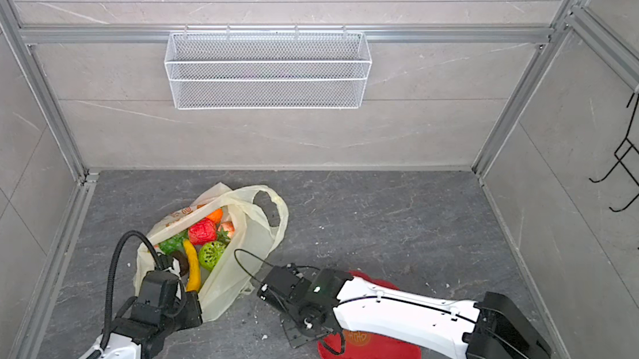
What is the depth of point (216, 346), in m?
0.903
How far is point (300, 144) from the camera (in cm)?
119.7
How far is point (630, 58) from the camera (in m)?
0.749
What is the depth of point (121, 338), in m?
0.610
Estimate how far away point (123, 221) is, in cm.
111.7
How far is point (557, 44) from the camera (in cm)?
93.5
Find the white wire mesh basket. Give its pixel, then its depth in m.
(232, 80), 0.945 m
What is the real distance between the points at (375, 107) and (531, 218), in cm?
49.3
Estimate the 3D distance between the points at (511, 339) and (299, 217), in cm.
65.9
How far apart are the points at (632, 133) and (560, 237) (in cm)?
30.1
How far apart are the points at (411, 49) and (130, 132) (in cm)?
75.3
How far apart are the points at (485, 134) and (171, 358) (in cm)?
101.0
